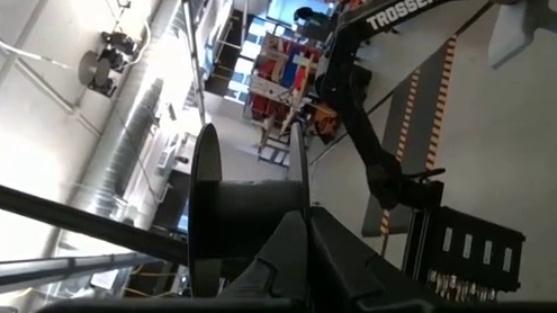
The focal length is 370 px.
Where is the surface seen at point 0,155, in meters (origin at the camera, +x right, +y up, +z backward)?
(-1.999, 0.004, -2.575)

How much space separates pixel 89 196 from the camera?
11.901 ft

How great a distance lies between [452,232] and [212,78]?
191.09 inches

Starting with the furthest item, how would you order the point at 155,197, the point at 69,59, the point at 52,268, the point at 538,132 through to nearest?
1. the point at 155,197
2. the point at 69,59
3. the point at 52,268
4. the point at 538,132

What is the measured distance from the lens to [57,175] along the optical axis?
3.301 metres

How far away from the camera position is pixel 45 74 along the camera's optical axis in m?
2.847

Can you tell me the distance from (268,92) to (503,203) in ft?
12.607

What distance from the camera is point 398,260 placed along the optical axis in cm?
237.7

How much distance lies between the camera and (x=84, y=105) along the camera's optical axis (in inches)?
136.90

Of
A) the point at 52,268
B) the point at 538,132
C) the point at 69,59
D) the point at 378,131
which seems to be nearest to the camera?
the point at 538,132

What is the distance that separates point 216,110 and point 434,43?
128.14 inches

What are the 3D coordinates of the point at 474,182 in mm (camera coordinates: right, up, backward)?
(1010, -137, -1879)

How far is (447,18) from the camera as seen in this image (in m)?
2.848

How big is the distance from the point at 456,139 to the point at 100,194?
3.280m

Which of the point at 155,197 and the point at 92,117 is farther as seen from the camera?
the point at 155,197

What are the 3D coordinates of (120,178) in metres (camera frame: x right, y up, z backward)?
(-1.678, -0.234, -3.852)

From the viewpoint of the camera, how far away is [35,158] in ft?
9.703

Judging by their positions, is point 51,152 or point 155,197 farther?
point 155,197

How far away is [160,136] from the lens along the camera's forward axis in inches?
190.79

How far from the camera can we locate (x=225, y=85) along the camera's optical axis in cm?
521.9

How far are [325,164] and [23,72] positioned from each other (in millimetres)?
3735

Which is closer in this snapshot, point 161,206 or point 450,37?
point 450,37

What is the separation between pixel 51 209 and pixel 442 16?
316.3 cm
